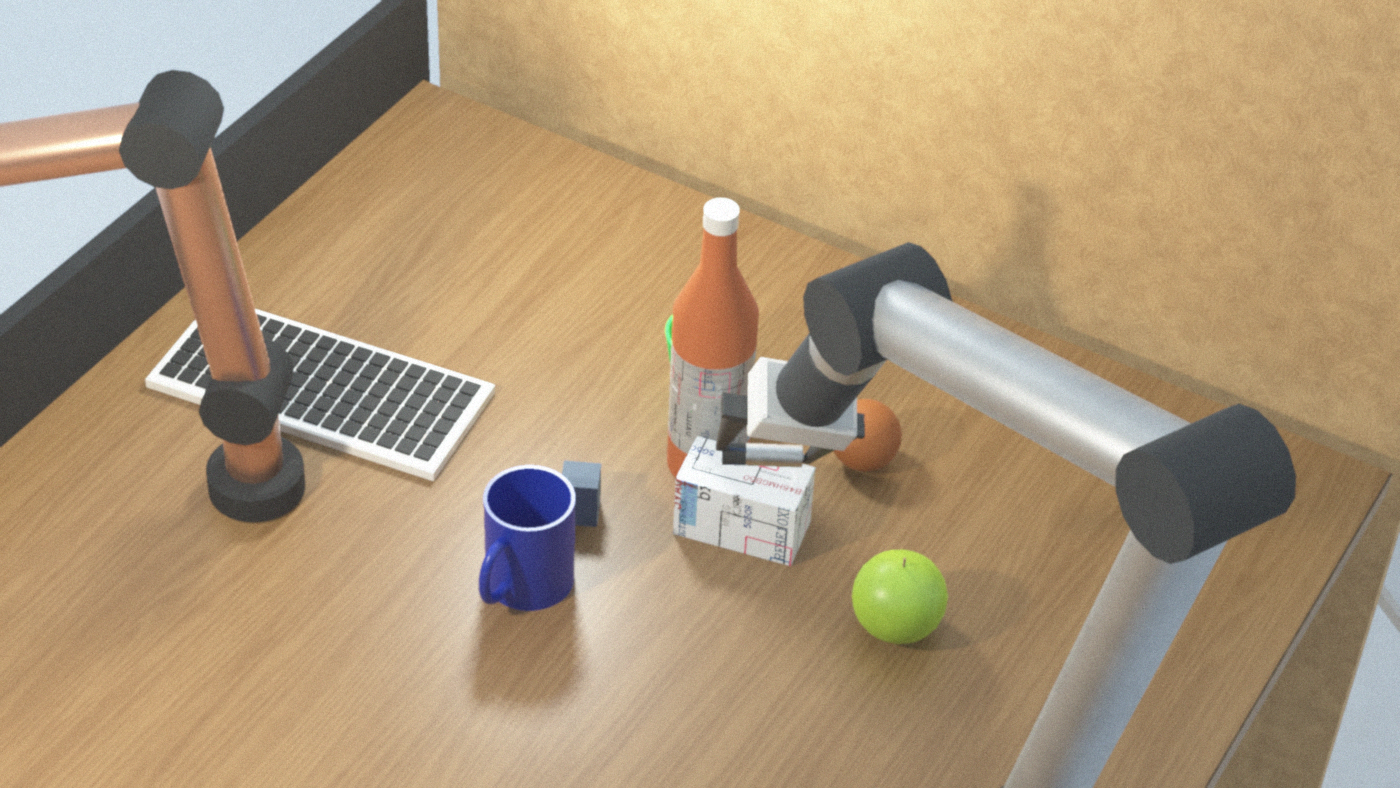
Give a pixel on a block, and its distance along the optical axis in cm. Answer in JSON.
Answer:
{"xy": [585, 490], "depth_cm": 244.4}

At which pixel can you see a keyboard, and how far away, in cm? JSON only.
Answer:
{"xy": [350, 396], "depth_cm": 256.3}

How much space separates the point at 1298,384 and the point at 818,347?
799 millimetres

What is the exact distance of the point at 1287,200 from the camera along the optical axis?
8.249 ft

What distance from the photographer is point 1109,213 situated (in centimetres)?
263.4

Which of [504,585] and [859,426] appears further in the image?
[504,585]

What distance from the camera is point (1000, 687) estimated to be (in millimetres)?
2354

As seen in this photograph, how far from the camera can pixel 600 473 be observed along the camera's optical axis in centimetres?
246.4

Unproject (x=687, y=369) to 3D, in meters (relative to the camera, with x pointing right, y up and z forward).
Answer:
(-0.011, 0.022, 2.423)

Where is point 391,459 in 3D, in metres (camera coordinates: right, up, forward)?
(-0.282, -0.060, 2.511)

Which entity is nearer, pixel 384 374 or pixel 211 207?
pixel 211 207

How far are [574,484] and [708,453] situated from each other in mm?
123

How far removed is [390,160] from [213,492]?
1.725ft

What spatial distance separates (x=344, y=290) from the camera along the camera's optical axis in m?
2.697

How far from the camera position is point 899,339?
192.0cm

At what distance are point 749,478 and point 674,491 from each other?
0.109 metres

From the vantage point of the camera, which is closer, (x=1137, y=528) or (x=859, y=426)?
(x=1137, y=528)

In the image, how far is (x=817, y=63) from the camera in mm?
2718

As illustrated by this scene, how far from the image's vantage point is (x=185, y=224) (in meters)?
2.250
